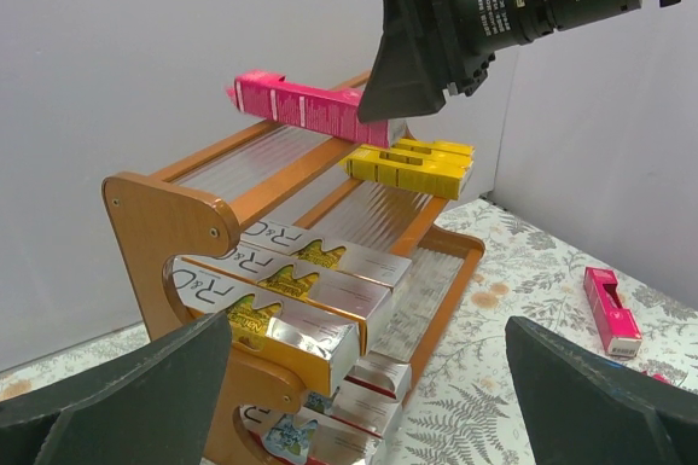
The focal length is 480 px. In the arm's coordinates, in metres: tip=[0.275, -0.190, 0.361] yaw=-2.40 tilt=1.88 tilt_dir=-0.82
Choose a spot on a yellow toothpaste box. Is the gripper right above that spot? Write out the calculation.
Yellow toothpaste box: pixel (312, 342)
Going straight down, the gripper lands: below the image
Gap right in the image ≈ -0.036 m
Gap up in the image ≈ 0.141 m
Image right, in the arm's axes = (cos(yaw), sin(yaw)) = (cos(-2.40), sin(-2.40)) = (-0.737, -0.675)
Image up, in the arm's axes = (-sin(yaw), cos(yaw)) = (0.675, -0.737)
Move = gap right × image right + gap up × image up = -0.036 × (-0.737, -0.675) + 0.141 × (0.675, -0.737) = (0.122, -0.080) m
New position = tip + move = (0.275, -0.190) + (0.122, -0.080) = (0.397, -0.270) m
Length of the move = √(0.122² + (-0.080)²) = 0.146 m
Lined up (within 0.02 m)? 0.146 ≥ 0.02, so no
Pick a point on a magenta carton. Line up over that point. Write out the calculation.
Magenta carton: pixel (263, 94)
Going straight down, the gripper lands: below the image
Gap right in the image ≈ -0.095 m
Gap up in the image ≈ 0.317 m
Image right, in the arm's axes = (cos(yaw), sin(yaw)) = (cos(-2.40), sin(-2.40)) = (-0.737, -0.675)
Image up, in the arm's axes = (-sin(yaw), cos(yaw)) = (0.675, -0.737)
Move = gap right × image right + gap up × image up = -0.095 × (-0.737, -0.675) + 0.317 × (0.675, -0.737) = (0.284, -0.170) m
New position = tip + move = (0.275, -0.190) + (0.284, -0.170) = (0.559, -0.360) m
Length of the move = √(0.284² + (-0.170)²) = 0.331 m
Lined up before moving (within 0.02 m)? 0.331 ≥ 0.02, so no
